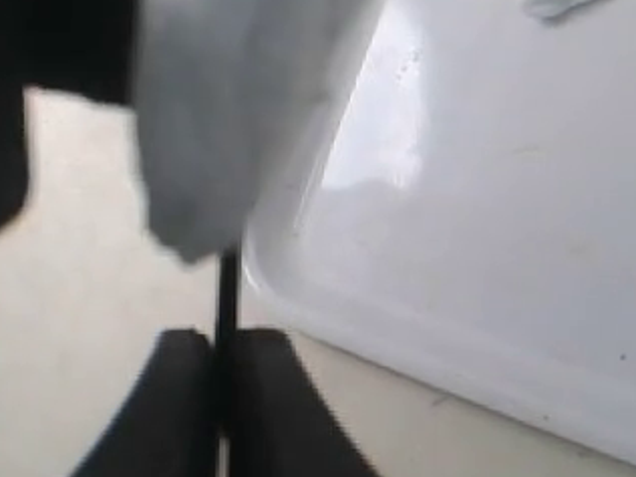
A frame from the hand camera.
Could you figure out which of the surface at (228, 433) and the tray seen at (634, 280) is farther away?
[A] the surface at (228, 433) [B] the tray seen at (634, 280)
B
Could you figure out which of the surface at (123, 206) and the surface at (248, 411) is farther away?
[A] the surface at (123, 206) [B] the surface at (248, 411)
A
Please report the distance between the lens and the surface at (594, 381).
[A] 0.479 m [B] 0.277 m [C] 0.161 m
B
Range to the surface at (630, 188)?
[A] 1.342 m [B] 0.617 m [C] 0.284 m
C
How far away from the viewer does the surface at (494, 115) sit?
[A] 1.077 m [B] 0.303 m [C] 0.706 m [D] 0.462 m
B
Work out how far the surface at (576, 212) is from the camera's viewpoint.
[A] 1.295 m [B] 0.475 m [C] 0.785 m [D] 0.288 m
D
